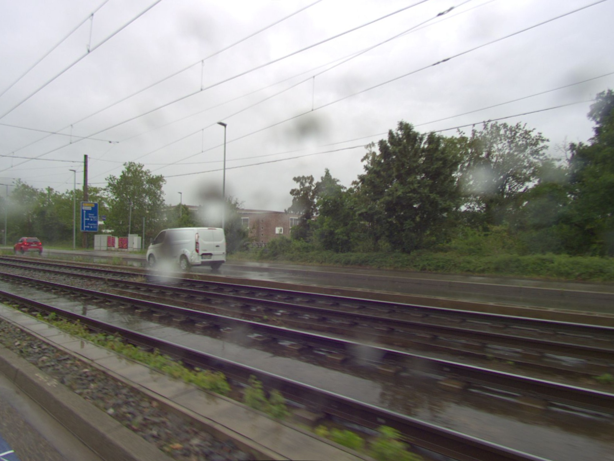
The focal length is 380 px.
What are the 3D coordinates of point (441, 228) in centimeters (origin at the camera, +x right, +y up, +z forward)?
(595, 10, 1761)

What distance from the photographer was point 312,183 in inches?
1865

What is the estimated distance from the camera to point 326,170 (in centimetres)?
2032

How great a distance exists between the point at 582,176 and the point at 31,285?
24527 millimetres

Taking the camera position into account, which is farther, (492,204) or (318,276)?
(492,204)

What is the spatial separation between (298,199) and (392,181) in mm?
29482

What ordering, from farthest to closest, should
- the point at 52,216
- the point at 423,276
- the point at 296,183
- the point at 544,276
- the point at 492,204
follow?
the point at 52,216, the point at 296,183, the point at 492,204, the point at 423,276, the point at 544,276

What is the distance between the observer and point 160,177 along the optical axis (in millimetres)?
62662

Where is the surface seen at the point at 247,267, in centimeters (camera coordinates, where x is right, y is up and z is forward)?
(-299, -179, 1902)

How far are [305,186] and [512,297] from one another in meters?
35.0

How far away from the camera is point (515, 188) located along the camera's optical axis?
38795mm

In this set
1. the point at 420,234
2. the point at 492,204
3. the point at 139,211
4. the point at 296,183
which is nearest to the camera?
the point at 420,234

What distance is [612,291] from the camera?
12.6m

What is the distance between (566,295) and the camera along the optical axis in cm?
1120

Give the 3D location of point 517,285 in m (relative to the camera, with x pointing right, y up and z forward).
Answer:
(6.26, -1.59, 11.97)

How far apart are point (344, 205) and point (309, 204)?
87.8 ft

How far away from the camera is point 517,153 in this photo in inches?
1474

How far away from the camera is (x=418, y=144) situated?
1781 cm

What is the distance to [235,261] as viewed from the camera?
1523 centimetres

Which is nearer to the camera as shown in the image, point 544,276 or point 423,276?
point 544,276

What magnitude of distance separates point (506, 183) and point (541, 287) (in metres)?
31.6

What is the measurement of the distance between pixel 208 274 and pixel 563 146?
741 inches

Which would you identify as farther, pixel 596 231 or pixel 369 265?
pixel 596 231
